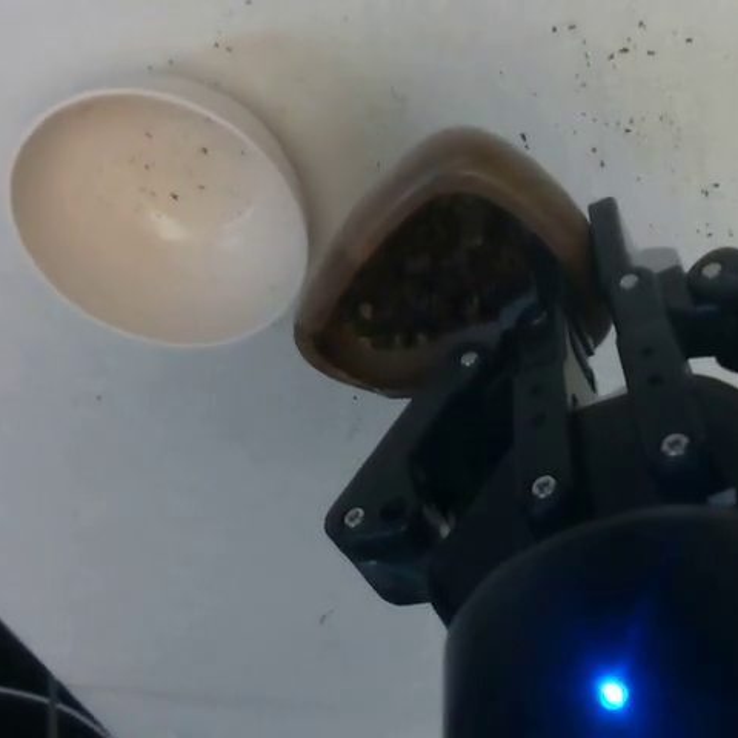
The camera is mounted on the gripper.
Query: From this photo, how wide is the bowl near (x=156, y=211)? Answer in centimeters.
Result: 11.9
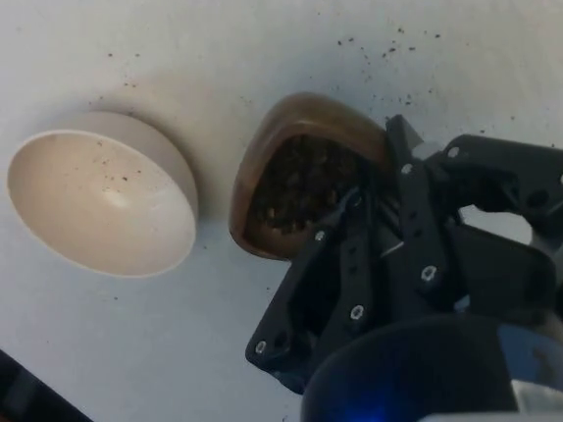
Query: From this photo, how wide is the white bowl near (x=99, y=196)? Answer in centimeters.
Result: 11.6
